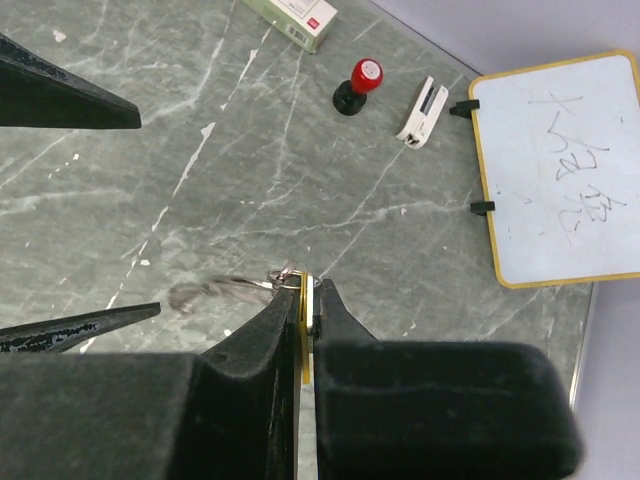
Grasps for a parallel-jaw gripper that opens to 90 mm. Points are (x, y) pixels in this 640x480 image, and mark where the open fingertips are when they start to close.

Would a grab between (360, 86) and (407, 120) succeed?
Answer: No

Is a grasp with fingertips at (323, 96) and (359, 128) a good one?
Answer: No

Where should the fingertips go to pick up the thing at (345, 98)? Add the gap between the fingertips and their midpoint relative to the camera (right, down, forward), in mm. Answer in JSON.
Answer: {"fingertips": [[341, 70], [376, 100]], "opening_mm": 55, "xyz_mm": [38, -184, 477]}

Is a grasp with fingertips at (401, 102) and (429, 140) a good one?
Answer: Yes

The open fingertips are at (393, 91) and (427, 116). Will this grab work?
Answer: No

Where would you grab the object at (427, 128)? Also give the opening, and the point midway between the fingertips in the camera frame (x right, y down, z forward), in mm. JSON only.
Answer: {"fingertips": [[401, 104], [435, 128]], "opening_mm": 59, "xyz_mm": [127, -168, 546]}

